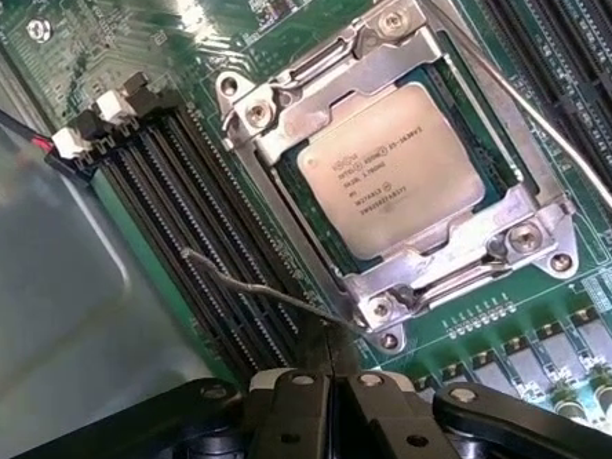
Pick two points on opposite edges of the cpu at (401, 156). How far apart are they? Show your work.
Real span: about 4.4 cm
Edge pixels: (318, 204), (453, 128)
Span in the image = sqrt((453 - 318)^2 + (204 - 128)^2) = 155 px
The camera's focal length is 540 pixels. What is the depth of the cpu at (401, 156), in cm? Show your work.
Depth = focal length * real span / span in the image = 540 * 4.4 / 155 = 15.3 cm
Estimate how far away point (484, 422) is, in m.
0.10
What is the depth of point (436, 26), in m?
0.15
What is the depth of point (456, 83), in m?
0.15
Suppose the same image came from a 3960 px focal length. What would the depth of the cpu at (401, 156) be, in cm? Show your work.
Depth = focal length * real span / span in the image = 3960 * 4.4 / 155 = 112.4 cm
